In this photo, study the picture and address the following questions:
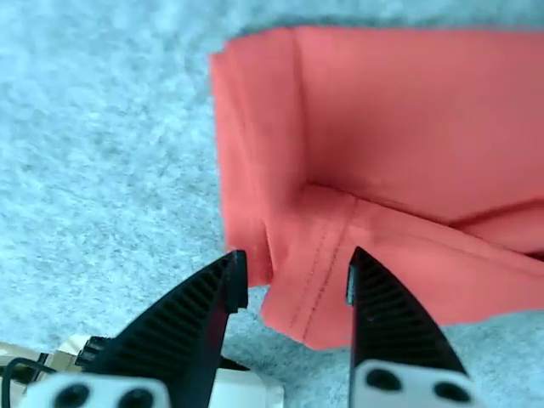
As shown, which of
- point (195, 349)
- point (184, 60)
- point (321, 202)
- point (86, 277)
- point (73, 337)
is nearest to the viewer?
point (195, 349)

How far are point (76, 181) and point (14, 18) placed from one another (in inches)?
2.27

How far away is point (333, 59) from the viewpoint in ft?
0.350

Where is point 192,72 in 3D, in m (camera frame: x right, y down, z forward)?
(-0.020, -0.037, 0.114)

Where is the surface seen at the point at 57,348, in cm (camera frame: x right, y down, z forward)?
(-12.1, 8.9, 23.0)

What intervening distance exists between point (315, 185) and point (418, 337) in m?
0.062

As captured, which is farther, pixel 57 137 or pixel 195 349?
pixel 57 137

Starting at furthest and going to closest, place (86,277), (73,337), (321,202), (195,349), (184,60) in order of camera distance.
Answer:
(73,337) → (86,277) → (321,202) → (184,60) → (195,349)

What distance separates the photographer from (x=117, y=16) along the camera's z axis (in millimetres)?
105

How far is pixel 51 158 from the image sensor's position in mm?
137

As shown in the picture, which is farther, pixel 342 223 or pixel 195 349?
pixel 342 223

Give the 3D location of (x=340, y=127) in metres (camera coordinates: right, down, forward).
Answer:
(0.025, -0.022, 0.121)

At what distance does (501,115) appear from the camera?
0.114 m

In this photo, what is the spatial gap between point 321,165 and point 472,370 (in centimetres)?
19.5

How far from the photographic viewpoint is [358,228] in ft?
0.444

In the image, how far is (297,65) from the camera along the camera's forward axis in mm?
108

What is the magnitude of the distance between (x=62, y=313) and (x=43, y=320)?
0.015m

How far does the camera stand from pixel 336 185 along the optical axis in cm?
13.7

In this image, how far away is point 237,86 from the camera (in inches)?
4.35

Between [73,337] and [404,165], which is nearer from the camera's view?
[404,165]

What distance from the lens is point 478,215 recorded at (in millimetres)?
140

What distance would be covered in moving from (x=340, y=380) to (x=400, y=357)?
0.561 feet

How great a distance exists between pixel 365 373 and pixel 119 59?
10.3 cm
